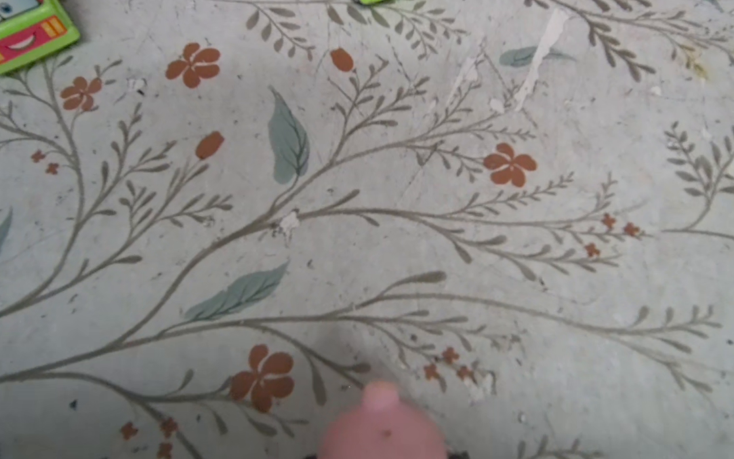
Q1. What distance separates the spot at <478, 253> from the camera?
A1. Depth: 12.6 cm.

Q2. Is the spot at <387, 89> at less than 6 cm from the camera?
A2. no

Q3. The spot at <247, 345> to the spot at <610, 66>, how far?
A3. Roughly 13.6 cm in a straight line.

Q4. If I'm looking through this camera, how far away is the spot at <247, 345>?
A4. It's 12.0 cm away.

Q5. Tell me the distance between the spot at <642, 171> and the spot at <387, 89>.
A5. Approximately 8.0 cm.

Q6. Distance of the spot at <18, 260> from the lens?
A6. I'd say 13.1 cm.

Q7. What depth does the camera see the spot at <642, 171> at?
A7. Around 13.2 cm.

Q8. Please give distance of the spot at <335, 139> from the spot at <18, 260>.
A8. Approximately 9.4 cm.

